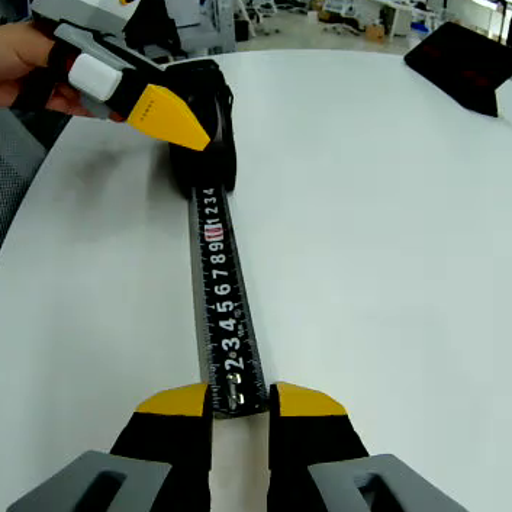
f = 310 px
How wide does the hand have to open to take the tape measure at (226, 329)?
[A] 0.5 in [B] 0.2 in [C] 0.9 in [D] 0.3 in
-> [C]
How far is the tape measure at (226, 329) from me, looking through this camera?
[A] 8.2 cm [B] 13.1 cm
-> [B]
